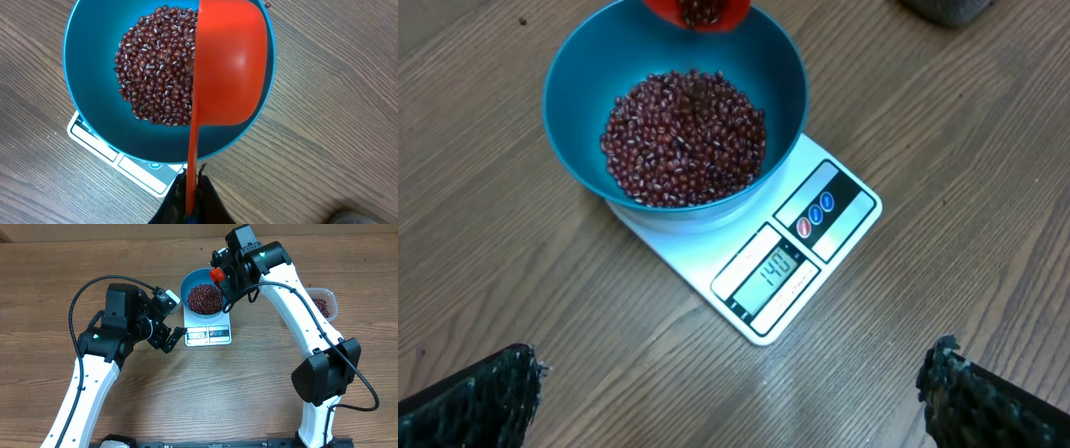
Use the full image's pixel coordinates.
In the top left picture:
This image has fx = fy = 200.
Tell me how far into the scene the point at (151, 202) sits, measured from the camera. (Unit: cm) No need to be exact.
Roughly 27 cm.

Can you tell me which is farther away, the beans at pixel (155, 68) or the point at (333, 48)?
The point at (333, 48).

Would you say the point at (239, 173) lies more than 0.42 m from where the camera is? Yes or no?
No.

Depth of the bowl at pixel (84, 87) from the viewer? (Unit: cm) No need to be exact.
Roughly 17 cm.

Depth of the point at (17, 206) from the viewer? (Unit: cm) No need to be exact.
Roughly 28 cm.

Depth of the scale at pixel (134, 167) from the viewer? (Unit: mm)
Roughly 252 mm.

